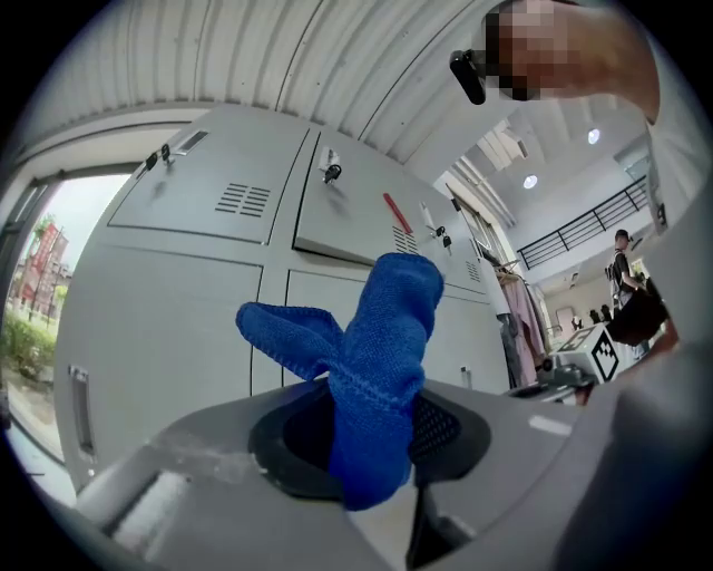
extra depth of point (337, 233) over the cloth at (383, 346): 6 inches
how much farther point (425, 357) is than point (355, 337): 6 inches
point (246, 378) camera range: 5 inches
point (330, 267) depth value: 9 inches
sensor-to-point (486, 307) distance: 17 inches
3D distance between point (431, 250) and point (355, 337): 14 inches
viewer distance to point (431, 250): 15 inches
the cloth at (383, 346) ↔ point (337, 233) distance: 7 inches
